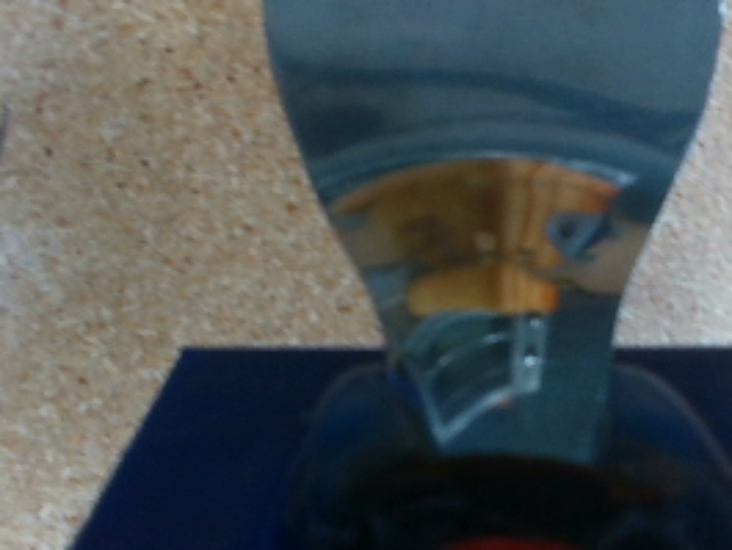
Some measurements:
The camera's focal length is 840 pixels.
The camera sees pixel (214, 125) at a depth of 15.9 cm.
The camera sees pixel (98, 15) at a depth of 15.6 cm.
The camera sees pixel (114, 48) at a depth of 15.6 cm.
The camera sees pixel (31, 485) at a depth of 16.4 cm.
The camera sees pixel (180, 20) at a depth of 15.7 cm.
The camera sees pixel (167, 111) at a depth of 15.8 cm.
